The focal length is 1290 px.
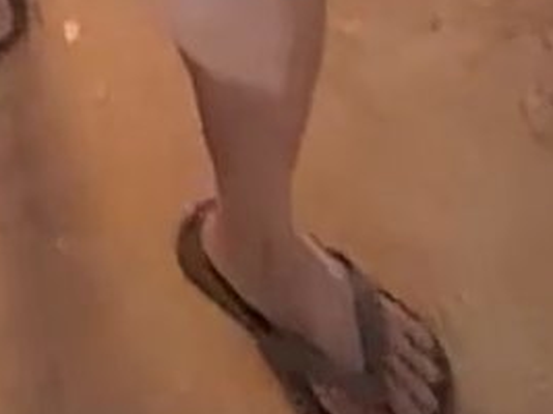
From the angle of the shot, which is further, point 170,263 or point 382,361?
point 170,263

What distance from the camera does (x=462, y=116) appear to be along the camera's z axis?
114.3cm

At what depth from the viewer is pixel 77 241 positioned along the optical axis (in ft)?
3.665

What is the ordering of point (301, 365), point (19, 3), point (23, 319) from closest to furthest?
point (301, 365) → point (23, 319) → point (19, 3)

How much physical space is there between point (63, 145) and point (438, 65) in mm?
340

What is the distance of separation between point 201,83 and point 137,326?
10.92 inches

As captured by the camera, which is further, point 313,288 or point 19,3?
point 19,3

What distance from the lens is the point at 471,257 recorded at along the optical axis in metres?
1.061

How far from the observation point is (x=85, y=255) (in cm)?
111.0

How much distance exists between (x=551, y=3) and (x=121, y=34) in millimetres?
396

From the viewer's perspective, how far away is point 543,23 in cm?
115.9

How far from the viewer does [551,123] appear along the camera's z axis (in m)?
1.123

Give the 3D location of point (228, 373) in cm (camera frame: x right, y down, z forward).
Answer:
(-3.8, 13.4, 104.7)

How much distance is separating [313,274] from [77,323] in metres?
0.214

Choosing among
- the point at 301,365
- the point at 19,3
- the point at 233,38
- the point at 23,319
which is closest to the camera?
the point at 233,38

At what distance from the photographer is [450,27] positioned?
1.182 m

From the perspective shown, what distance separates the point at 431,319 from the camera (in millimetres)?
1023

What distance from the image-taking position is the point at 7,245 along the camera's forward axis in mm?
1112

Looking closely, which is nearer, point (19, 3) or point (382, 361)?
point (382, 361)

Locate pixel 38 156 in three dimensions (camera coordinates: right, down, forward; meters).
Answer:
(-0.205, -0.044, 1.157)

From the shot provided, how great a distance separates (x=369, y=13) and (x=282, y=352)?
0.364 m

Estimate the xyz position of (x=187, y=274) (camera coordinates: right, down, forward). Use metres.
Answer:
(-0.073, 0.056, 1.081)

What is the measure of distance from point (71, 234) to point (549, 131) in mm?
422
